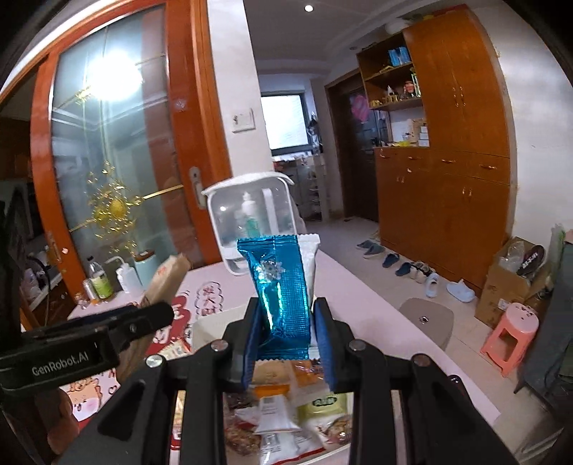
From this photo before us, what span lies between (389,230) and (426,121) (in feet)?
3.866

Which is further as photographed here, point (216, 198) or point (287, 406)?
point (216, 198)

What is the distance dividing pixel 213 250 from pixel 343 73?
9.652ft

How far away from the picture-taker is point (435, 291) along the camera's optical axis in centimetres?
137.3

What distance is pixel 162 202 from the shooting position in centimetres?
74.2

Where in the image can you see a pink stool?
[508,336]

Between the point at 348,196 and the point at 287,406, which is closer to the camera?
the point at 287,406

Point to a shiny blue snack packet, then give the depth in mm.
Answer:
(282,282), 118 mm

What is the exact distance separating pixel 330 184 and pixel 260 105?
9.252ft

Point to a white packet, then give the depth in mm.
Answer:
(309, 258), 127 mm

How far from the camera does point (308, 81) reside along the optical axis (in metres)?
2.725

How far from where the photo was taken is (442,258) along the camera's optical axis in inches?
59.36

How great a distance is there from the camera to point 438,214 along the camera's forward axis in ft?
4.745

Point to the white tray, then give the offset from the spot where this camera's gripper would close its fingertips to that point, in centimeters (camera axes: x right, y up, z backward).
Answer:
(203, 328), offset (-16.8, -12.8, -26.5)

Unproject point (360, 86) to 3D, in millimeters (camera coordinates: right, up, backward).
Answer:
(935, 2058, -2140)

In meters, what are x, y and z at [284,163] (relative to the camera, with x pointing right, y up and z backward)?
(-0.047, 1.282, -3.200)

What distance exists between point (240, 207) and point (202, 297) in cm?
30.3

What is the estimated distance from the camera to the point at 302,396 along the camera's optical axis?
0.846 feet

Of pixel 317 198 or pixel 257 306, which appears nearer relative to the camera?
pixel 257 306

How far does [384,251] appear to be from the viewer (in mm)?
2155

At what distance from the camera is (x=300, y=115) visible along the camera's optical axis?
3259mm
